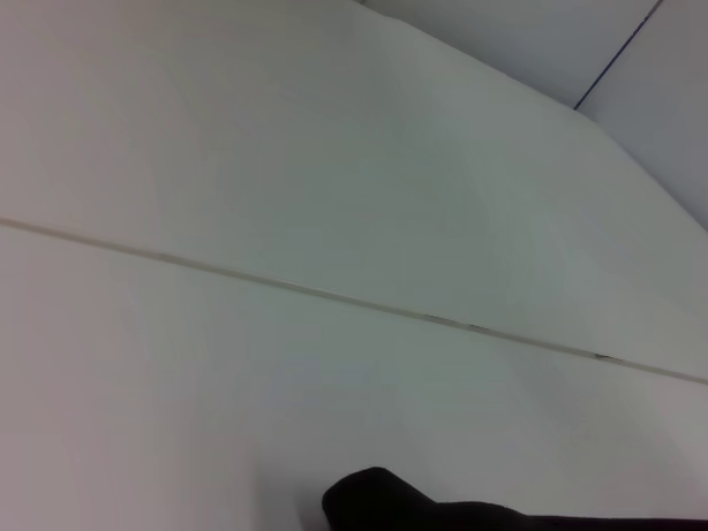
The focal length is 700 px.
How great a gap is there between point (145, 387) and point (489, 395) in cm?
17.4

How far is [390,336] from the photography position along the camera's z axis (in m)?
0.334

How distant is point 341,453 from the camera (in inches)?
10.10

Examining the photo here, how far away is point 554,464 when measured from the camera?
0.324m

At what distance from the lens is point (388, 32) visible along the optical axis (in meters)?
0.803

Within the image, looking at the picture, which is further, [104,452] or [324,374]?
[324,374]

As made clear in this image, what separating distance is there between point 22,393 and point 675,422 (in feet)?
1.222

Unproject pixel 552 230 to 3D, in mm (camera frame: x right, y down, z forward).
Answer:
(165, -29, 585)

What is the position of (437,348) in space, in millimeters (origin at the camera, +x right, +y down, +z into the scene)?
(41, 41, 348)

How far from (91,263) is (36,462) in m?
0.090

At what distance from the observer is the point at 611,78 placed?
42.09 inches

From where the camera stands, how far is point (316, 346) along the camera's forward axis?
11.71 inches

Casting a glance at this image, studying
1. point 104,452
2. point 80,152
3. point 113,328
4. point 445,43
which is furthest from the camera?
point 445,43

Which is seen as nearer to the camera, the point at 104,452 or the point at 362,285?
the point at 104,452

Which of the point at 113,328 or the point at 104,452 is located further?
the point at 113,328

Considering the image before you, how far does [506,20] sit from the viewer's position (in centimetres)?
99.8

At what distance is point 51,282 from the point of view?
245 mm

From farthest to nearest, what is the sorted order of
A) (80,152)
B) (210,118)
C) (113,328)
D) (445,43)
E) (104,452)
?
(445,43), (210,118), (80,152), (113,328), (104,452)

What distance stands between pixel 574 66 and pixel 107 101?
2.837ft

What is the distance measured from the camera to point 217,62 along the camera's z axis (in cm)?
47.5

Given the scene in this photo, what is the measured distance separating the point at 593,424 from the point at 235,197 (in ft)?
0.727

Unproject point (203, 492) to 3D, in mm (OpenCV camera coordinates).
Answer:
(-46, 69, 213)

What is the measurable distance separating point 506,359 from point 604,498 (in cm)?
8.3
